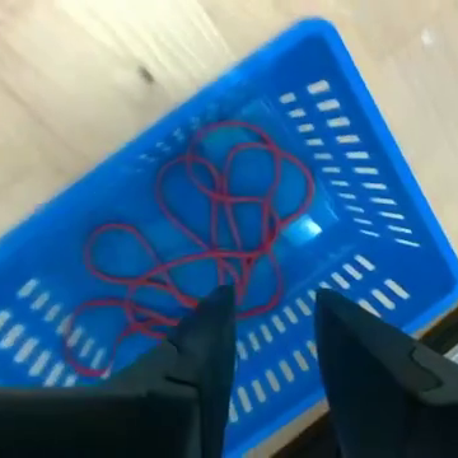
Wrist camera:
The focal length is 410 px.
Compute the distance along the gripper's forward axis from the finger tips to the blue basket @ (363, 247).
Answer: 8.3 centimeters
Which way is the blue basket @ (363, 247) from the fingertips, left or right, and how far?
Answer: 4.7 centimeters right
